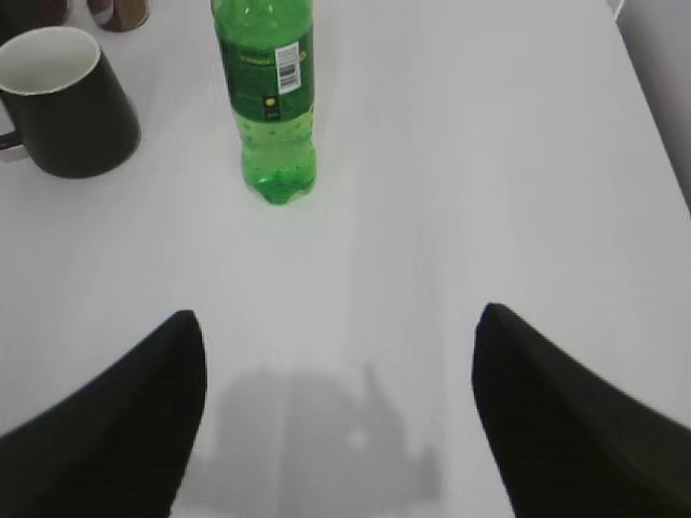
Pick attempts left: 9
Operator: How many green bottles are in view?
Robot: One
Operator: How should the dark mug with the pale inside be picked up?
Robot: Grip it gently by the handle or sides and keep it upright in case there is liquid inside.
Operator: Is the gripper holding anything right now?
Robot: No, its jaws are open with nothing between them.
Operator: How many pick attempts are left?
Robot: 9 attempts
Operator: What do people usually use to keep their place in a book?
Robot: A bookmark
Operator: Looking at this photo, what's the depth of the sprite seen at column 267, row 97? [cm]
Robot: 33.3 centimeters
